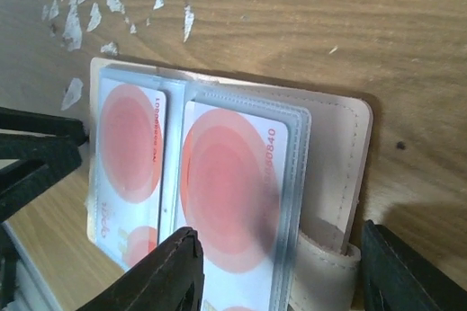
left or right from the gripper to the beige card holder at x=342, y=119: right
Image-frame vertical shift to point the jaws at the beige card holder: up
